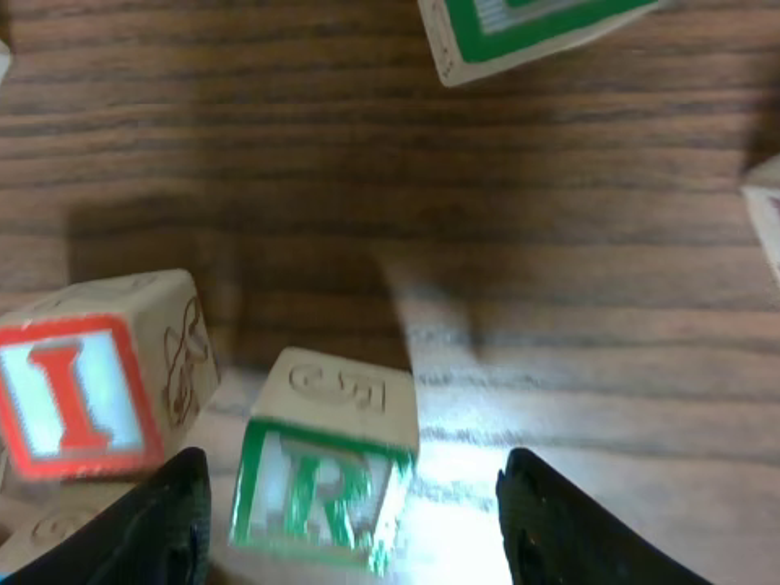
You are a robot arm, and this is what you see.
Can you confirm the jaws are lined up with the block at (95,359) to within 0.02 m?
no
